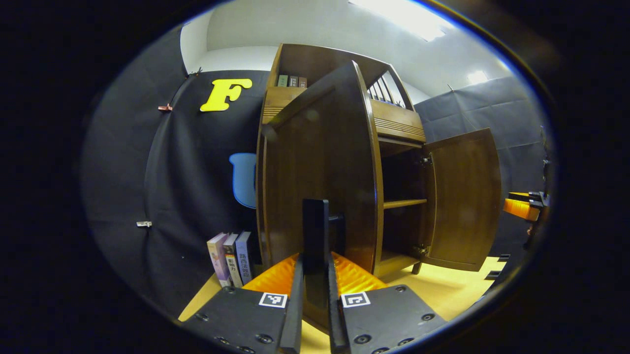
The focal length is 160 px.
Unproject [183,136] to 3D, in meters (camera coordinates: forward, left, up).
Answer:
(0.614, 0.711, 0.266)

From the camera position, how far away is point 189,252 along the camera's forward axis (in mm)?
563

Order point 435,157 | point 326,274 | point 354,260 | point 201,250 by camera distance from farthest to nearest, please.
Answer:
point 201,250 → point 435,157 → point 354,260 → point 326,274

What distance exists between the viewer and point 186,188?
0.61 m

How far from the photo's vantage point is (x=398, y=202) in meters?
0.45

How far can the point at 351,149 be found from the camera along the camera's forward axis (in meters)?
0.14

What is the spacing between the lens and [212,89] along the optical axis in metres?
0.69

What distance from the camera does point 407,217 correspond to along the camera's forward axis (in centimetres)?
55.4

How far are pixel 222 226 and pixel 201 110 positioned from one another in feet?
2.46

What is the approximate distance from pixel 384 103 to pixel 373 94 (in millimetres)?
508

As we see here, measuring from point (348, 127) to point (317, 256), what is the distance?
0.446 feet

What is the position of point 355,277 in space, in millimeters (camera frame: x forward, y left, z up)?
(85, -29, -76)

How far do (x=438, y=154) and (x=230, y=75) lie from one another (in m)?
1.25

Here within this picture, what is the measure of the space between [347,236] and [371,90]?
1058 mm

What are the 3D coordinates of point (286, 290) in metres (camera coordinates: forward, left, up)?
(0.073, 0.017, -0.078)

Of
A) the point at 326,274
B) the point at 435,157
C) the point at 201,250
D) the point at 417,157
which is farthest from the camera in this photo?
the point at 201,250

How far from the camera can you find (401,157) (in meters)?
0.59

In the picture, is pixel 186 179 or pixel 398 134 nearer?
pixel 398 134

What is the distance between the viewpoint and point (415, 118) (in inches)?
18.35

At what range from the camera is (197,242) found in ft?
1.96

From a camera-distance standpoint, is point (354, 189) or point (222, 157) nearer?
point (354, 189)

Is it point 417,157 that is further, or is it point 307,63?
point 307,63

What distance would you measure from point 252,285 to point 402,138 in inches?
21.56
